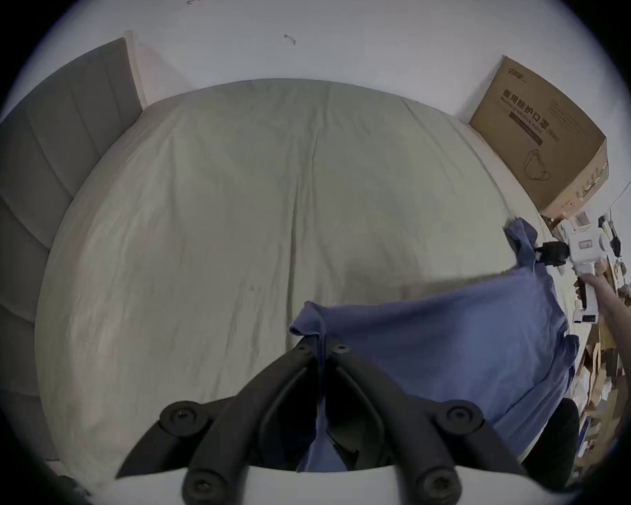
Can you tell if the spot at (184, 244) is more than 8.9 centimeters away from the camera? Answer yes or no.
Yes
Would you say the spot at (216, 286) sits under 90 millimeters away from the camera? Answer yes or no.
No
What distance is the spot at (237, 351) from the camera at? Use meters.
Its depth is about 0.152 meters.
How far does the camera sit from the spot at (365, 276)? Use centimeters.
Depth: 20.0 centimeters.
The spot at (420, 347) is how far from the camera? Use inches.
Depth: 6.6 inches.
